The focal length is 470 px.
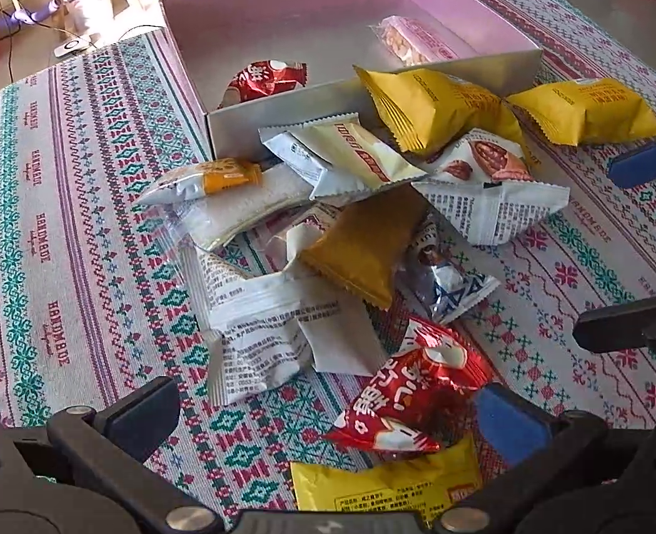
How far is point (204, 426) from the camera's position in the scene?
197 mm

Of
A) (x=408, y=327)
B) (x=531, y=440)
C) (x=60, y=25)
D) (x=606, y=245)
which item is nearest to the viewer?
(x=531, y=440)

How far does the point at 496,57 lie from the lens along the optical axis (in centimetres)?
28.6

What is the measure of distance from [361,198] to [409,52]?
0.561 ft

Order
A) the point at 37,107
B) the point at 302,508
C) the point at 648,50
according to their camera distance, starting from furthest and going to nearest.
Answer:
the point at 648,50, the point at 37,107, the point at 302,508

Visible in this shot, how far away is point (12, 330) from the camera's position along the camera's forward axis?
21.4 centimetres

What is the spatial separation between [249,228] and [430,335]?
0.387ft

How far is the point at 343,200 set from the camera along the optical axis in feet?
0.740

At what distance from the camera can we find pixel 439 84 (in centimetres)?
23.9

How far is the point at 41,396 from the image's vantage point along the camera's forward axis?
197mm

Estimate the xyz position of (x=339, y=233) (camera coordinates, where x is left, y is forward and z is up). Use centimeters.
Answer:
(-0.5, 20.9, 1.5)

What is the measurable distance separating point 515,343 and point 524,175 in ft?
0.275

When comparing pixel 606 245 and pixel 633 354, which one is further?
pixel 606 245

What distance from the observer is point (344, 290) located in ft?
0.652

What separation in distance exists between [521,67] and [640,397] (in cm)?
24.2

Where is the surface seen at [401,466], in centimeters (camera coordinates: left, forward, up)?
(-2.8, 16.3, -7.5)

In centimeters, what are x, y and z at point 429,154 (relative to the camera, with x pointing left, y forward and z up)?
(-5.5, 24.6, 6.2)

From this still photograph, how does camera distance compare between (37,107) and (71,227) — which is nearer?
(71,227)

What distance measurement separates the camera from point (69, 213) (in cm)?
26.1

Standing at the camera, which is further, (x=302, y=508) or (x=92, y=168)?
(x=92, y=168)

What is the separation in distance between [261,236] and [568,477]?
0.211m

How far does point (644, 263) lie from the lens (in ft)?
0.806

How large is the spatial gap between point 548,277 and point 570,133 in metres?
0.107
